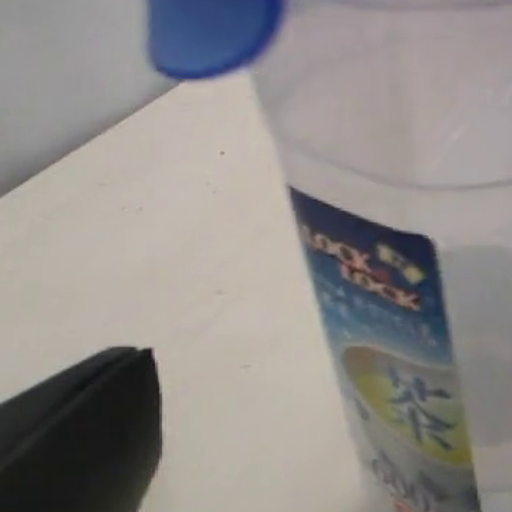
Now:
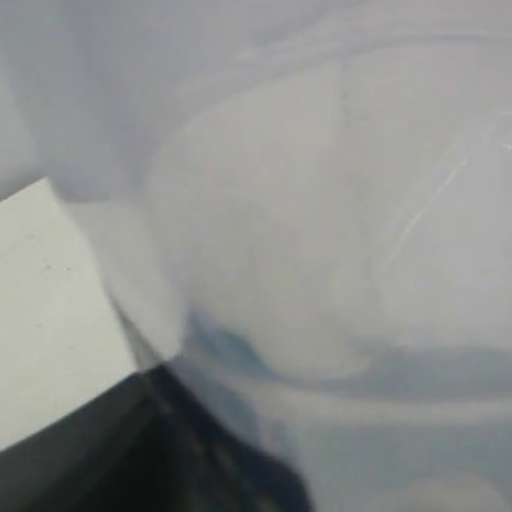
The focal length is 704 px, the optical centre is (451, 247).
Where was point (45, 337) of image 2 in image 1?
[141, 270]
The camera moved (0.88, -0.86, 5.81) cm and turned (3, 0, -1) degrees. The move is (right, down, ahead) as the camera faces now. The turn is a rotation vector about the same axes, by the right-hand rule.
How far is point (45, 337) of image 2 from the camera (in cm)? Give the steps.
Same point in image 1: (141, 270)
Lens distortion: small
With the camera's turn undone = (141, 270) rotated by (-3, 0, 1) degrees = (139, 302)
Shift in x = 139 - 45 = 94 px
Pixels from centre = 139 - 451 = -312 px
Depth = (focal length * move right - pixels from centre * move ahead) / shift = (704 * 0.88 - (-312) * 5.81) / 94 = (619.52 - (-1812.72)) / 94 = 2432.24 / 94 = 25.9 cm
